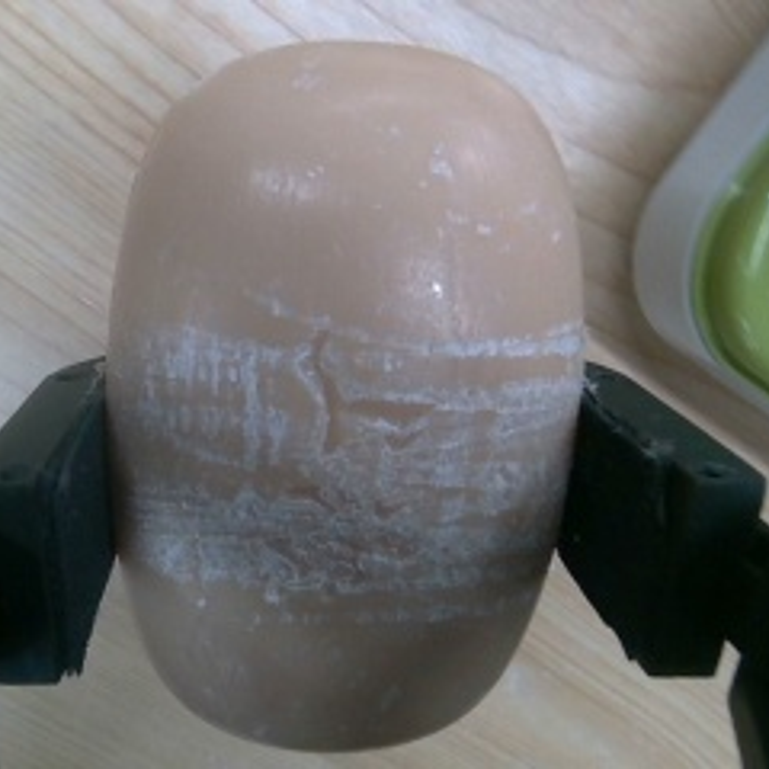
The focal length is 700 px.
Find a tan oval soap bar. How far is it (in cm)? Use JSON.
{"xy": [344, 344], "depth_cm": 6.7}
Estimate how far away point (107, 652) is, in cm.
16.4
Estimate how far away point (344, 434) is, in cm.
7.0
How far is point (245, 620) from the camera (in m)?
0.077
